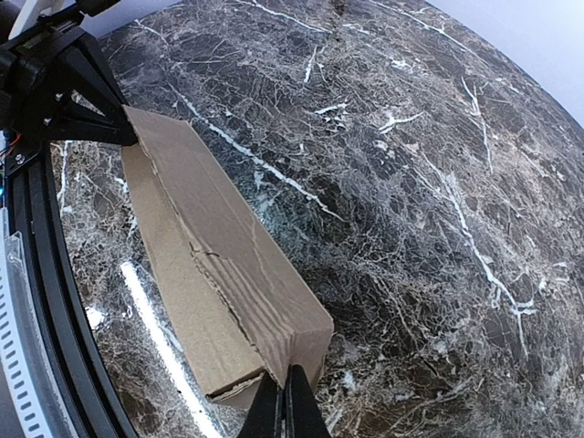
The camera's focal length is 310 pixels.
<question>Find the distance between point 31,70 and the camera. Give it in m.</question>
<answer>0.109 m</answer>
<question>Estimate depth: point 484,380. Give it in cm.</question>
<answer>20.2 cm</answer>
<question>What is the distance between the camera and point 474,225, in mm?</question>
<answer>264 mm</answer>
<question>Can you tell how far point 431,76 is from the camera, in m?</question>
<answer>0.361 m</answer>
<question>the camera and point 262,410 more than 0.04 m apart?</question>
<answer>Yes</answer>
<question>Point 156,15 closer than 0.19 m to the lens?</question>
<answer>No</answer>
